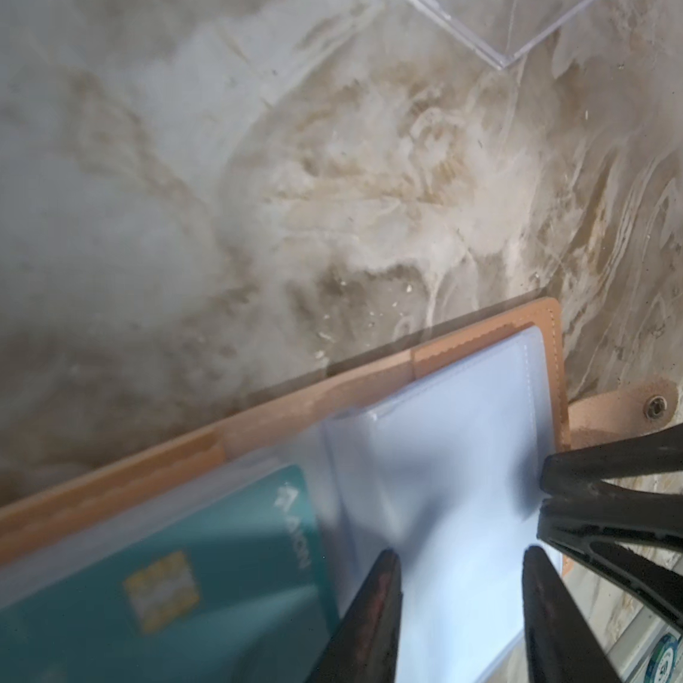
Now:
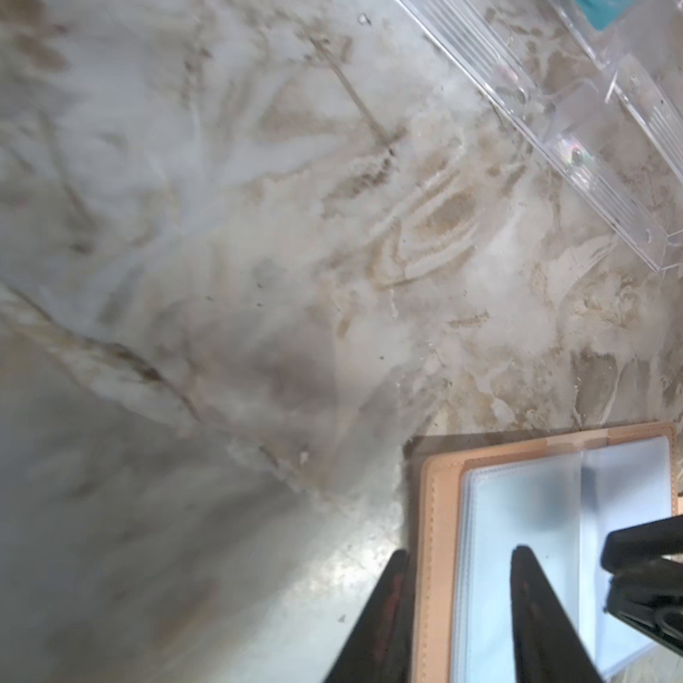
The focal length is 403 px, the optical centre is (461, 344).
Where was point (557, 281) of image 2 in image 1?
[189, 122]
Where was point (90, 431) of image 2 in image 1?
out of view
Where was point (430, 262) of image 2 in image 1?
out of view
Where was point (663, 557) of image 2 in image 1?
moved
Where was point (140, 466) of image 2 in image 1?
out of view
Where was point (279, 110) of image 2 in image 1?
out of view
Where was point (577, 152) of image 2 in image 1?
out of view
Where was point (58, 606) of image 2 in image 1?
out of view
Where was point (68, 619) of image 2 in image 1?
out of view
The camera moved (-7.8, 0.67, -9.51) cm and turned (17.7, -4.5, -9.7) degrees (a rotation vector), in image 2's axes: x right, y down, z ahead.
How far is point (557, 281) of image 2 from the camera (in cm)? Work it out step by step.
Match in image 1: (189, 122)
Lens distortion: small, but non-square pixels can throw off triangulation
Depth by eye ≈ 17.6 cm
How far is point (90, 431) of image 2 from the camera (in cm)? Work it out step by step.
Match in image 1: out of view, so can't triangulate
Depth by eye ≈ 8.9 cm
